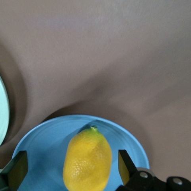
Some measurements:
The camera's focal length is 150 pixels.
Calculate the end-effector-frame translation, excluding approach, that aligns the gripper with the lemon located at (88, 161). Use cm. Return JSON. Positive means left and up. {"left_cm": -1.7, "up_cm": -1.8}
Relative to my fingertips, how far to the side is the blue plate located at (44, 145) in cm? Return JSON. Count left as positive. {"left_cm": 4.7}
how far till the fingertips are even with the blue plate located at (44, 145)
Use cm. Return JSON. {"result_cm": 6.7}
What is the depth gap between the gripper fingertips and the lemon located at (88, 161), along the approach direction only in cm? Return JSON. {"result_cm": 1.2}
